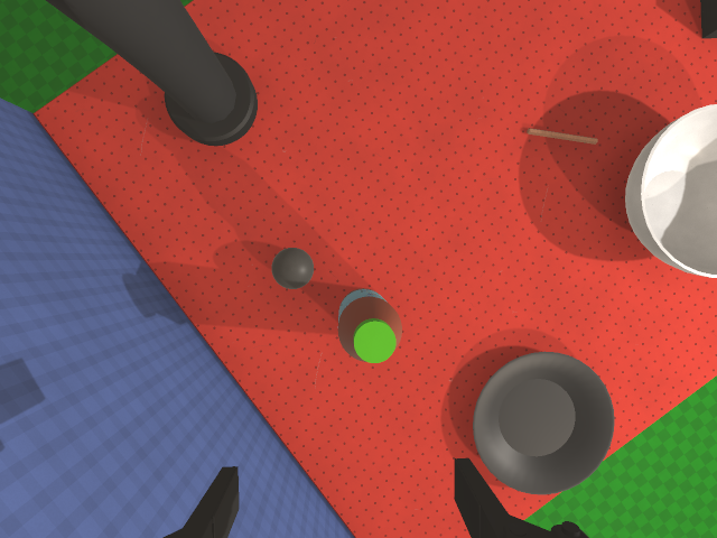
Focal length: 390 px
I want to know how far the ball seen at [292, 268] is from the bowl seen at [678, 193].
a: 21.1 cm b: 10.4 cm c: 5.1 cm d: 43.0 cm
d
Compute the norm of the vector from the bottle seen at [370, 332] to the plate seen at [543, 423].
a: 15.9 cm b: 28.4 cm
b
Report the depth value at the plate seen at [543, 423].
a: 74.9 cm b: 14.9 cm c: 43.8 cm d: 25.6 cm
c
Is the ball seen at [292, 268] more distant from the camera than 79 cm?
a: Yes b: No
b
